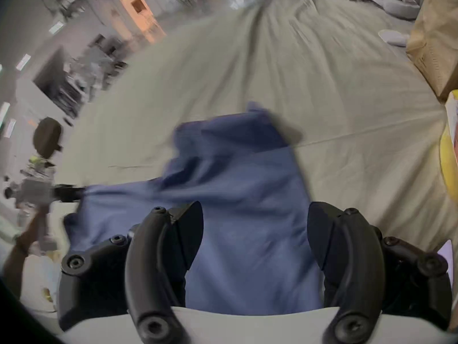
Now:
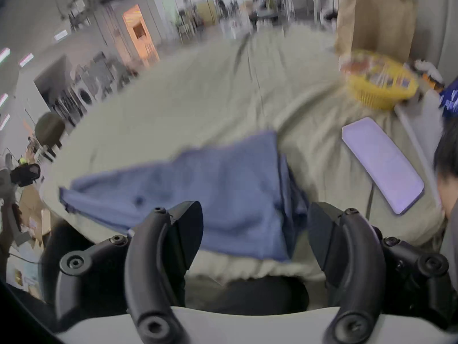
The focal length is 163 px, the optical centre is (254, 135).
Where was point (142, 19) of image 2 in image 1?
out of view
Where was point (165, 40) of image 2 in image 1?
[166, 11]
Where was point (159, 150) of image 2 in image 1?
hidden
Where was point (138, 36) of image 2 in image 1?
[138, 11]
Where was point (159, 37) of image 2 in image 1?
[159, 9]
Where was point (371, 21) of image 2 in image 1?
out of view
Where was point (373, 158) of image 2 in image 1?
out of view
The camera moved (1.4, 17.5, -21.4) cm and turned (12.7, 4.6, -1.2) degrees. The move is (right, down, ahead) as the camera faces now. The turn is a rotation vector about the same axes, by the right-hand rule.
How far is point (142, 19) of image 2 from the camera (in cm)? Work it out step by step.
In image 1: out of view, so can't triangulate
Depth by eye ≈ 463.1 cm
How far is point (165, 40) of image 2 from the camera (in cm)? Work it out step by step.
In image 1: (166, 11)
Lens distortion: too large to triangulate
Depth by eye ≈ 549.1 cm
